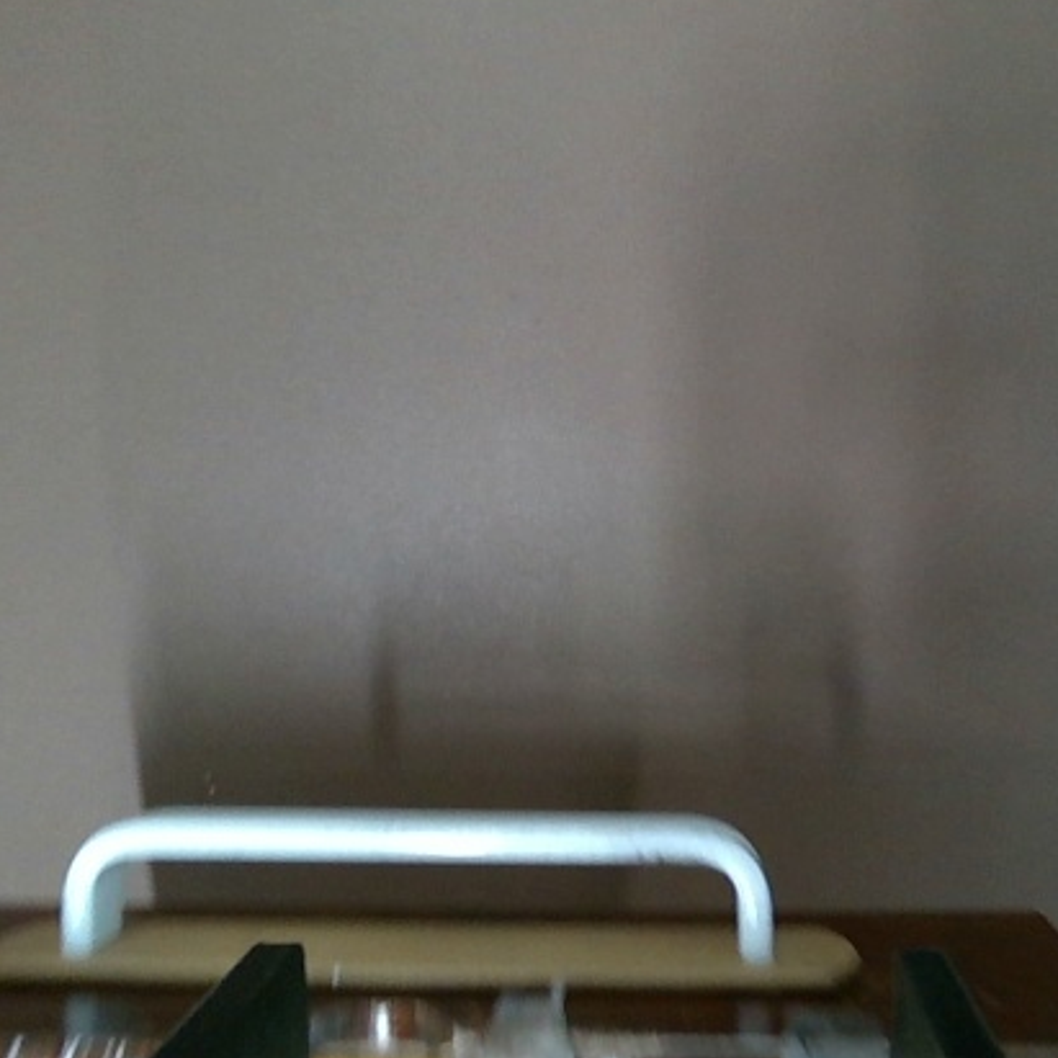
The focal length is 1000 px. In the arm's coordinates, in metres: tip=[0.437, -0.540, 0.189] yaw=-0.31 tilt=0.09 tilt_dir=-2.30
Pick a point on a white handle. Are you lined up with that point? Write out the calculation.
White handle: at (212, 835)
Where the gripper would land: (657, 671)
Offset right in the picture: about -0.109 m
Offset up in the picture: about -0.012 m
Picture right, in the arm's axes = (cos(yaw), sin(yaw)) = (cos(-0.31), sin(-0.31)) = (0.952, -0.305)
Picture up, in the arm's axes = (-sin(yaw), cos(yaw)) = (0.305, 0.952)
Move = offset right * picture right + offset up * picture up = -0.109 * (0.952, -0.305) + (-0.012) * (0.305, 0.952) = (-0.107, 0.022) m
Goal = tip + move = (0.437, -0.540) + (-0.107, 0.022) = (0.330, -0.518) m
Distance to move = sqrt((-0.107)^2 + 0.022^2) = 0.109 m
Lined up (within 0.02 m)? 0.109 >= 0.02, so no
